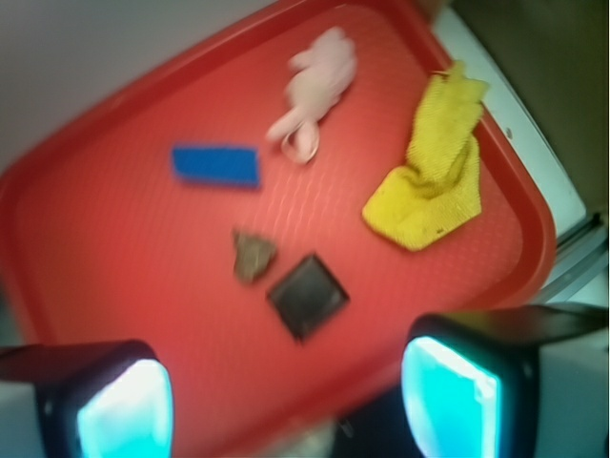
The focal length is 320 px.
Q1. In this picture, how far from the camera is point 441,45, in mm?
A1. Its depth is about 242 millimetres.

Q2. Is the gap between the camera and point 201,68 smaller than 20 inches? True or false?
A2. True

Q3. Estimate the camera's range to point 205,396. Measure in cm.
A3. About 24.7 centimetres from the camera.

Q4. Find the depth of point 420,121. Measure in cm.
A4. About 22.4 centimetres from the camera.

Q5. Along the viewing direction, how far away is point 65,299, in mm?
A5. I'd say 259 millimetres.

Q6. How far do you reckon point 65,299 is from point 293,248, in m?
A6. Best guess: 0.201 metres.

